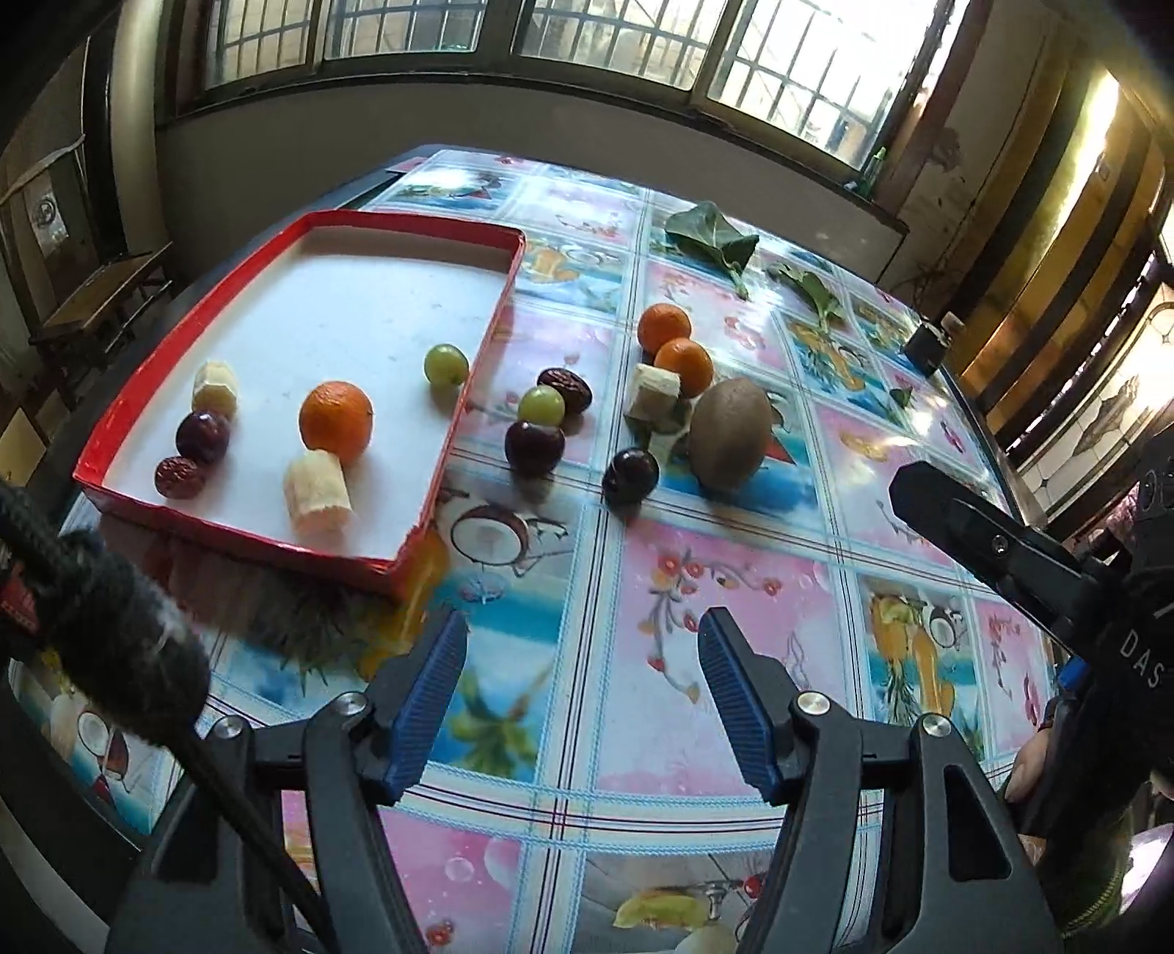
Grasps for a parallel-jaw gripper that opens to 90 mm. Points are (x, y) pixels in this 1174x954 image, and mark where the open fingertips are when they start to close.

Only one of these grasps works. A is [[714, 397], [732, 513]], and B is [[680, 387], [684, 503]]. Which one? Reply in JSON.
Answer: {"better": "A", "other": "slips"}

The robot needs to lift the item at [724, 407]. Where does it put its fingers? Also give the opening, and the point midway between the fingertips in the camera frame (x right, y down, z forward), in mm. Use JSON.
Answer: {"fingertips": [[671, 439], [767, 457]], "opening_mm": 60, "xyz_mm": [74, -25, 232]}

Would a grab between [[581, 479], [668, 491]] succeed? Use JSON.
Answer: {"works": true}

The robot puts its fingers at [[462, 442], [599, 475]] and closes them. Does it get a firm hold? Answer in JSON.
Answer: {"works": false, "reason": "blocked"}

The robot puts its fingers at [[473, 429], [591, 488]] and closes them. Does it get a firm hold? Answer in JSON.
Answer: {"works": false, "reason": "blocked"}

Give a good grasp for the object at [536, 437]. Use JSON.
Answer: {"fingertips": [[525, 515], [534, 411]]}

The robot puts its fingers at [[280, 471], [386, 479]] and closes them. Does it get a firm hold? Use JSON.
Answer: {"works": true}

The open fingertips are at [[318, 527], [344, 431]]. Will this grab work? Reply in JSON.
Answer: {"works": false, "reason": "too_narrow"}

